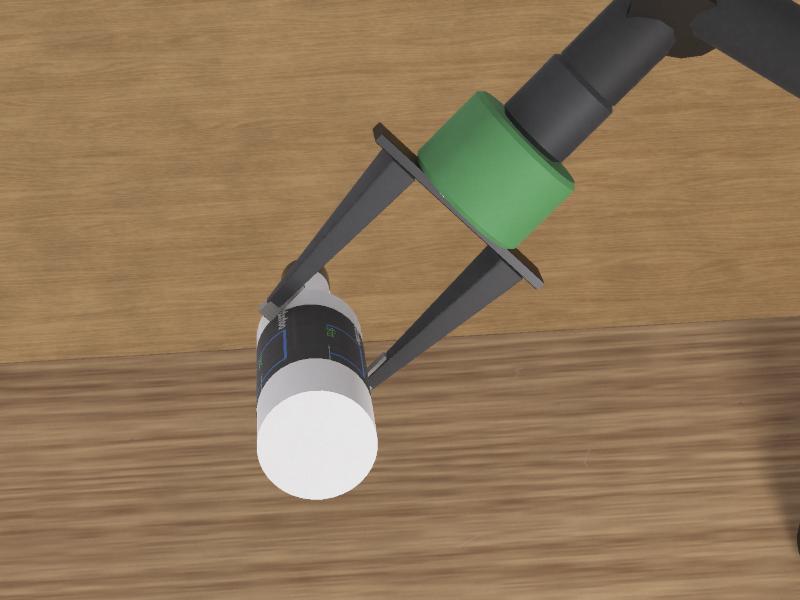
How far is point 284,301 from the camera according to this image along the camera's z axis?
3.072 feet

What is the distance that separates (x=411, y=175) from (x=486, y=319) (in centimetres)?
92.2

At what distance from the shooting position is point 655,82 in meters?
1.984

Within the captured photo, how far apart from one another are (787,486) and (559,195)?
0.262 metres

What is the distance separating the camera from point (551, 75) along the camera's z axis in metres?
0.894

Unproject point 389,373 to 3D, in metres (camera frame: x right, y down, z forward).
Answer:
(-0.006, 0.041, 0.956)

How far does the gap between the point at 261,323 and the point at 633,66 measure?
9.89 inches

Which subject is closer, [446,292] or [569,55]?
[569,55]

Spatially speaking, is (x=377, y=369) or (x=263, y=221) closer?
(x=377, y=369)

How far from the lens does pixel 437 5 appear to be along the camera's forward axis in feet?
6.715

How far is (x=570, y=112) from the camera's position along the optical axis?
0.891m

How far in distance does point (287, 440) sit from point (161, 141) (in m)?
1.152

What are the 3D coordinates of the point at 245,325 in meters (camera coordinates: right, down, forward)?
(-0.165, 0.027, 1.821)

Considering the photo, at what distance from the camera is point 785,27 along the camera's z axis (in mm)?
843

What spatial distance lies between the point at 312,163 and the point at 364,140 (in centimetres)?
6.6

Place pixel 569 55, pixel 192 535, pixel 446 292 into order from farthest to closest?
pixel 192 535 → pixel 446 292 → pixel 569 55

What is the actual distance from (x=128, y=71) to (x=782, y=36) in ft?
4.171

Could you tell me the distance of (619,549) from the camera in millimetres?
1016

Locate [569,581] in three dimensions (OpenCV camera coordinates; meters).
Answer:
(0.100, 0.166, 1.006)

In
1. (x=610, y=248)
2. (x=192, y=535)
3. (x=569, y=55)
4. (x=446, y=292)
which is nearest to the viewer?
(x=569, y=55)

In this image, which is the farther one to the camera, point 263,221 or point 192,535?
point 263,221

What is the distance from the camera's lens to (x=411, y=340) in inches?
37.26

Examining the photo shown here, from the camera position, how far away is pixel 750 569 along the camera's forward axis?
1009 mm
